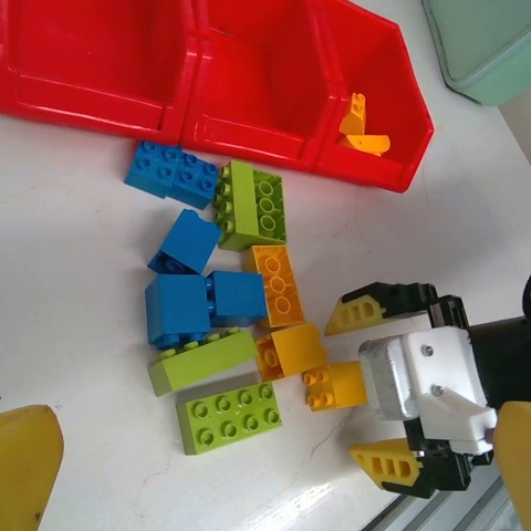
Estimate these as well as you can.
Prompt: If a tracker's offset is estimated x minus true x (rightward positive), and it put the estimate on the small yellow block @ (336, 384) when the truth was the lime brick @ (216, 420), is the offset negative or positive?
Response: Positive.

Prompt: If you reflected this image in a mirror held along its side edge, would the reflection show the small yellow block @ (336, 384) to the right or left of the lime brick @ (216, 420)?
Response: Left.

